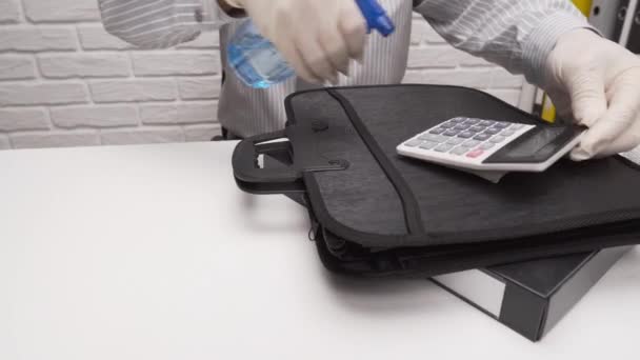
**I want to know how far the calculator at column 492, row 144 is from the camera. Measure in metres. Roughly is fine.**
Approximately 0.59 metres

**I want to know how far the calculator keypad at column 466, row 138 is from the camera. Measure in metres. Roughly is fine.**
Approximately 0.62 metres

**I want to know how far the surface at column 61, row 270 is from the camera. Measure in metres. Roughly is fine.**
Approximately 0.57 metres

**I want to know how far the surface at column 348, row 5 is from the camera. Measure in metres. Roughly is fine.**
Approximately 0.61 metres

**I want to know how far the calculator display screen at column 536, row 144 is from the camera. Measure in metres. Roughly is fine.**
Approximately 0.59 metres

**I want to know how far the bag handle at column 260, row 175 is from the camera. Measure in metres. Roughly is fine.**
Approximately 0.60 metres

